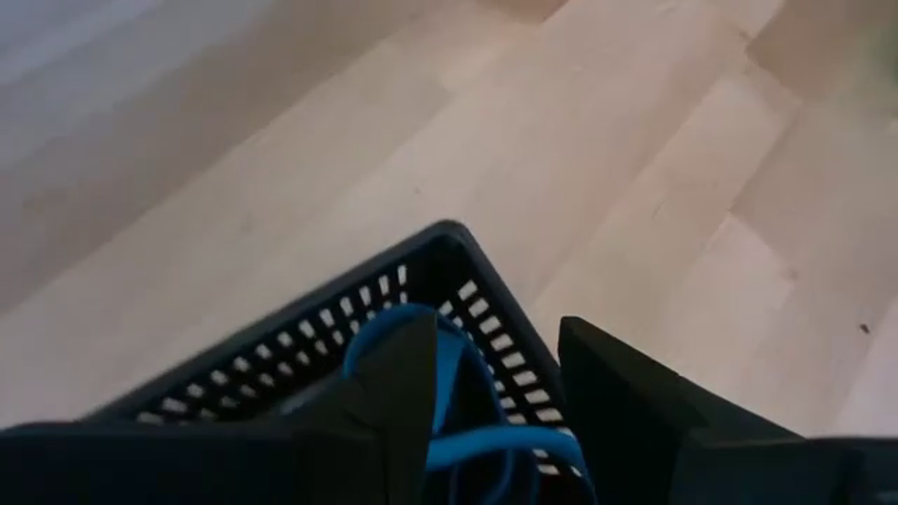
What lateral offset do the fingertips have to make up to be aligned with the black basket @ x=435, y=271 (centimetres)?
That's 1.7 centimetres to the left.
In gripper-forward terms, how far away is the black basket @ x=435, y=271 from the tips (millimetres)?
Estimated 66 millimetres.
